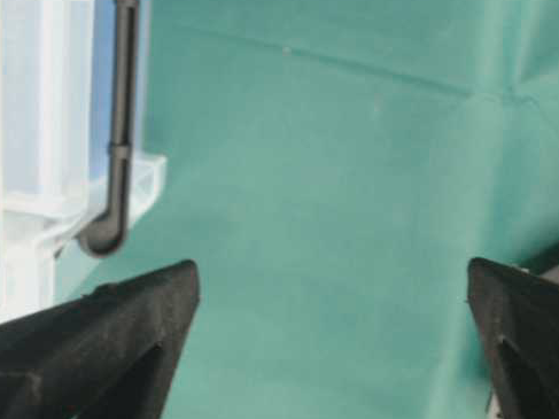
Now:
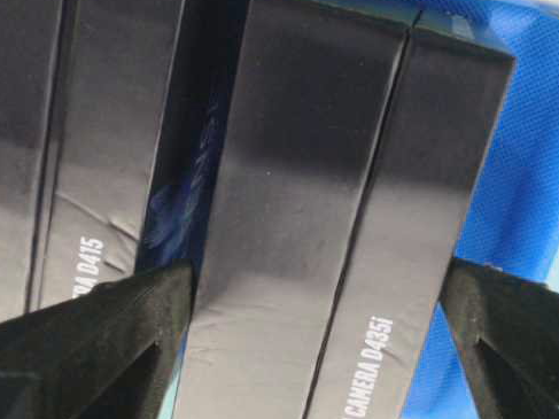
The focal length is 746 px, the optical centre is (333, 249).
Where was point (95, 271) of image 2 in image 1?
out of view
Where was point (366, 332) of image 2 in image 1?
out of view
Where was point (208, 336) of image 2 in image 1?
out of view
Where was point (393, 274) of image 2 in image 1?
out of view
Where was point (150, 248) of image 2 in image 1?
out of view
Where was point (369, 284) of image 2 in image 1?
out of view
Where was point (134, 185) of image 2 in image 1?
out of view
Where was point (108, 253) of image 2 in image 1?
out of view
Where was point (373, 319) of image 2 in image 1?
out of view
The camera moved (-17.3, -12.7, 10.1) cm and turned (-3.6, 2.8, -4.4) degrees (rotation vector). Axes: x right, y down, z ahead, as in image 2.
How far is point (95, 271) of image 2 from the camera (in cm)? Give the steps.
In image 1: out of view, so can't triangulate
Depth by eye ≈ 16.8 cm
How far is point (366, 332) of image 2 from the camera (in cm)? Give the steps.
In image 1: out of view, so can't triangulate
Depth by eye ≈ 15.5 cm
